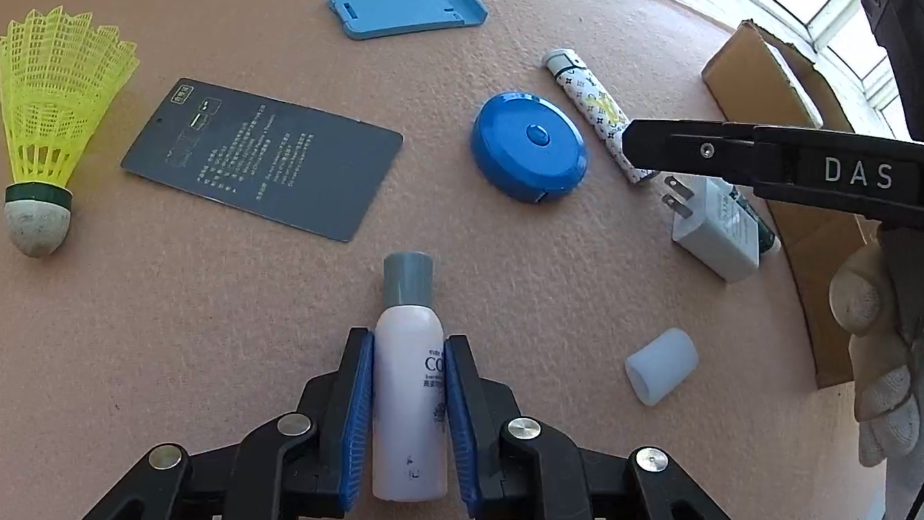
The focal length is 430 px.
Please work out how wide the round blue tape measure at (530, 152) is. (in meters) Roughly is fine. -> 0.05 m
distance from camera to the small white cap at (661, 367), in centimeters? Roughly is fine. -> 13 cm
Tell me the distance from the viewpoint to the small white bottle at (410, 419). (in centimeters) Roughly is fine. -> 11 cm
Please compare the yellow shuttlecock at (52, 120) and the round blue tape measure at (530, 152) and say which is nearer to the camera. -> The yellow shuttlecock
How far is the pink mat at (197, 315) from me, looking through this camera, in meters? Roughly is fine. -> 0.12 m
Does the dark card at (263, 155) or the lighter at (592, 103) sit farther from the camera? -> The lighter
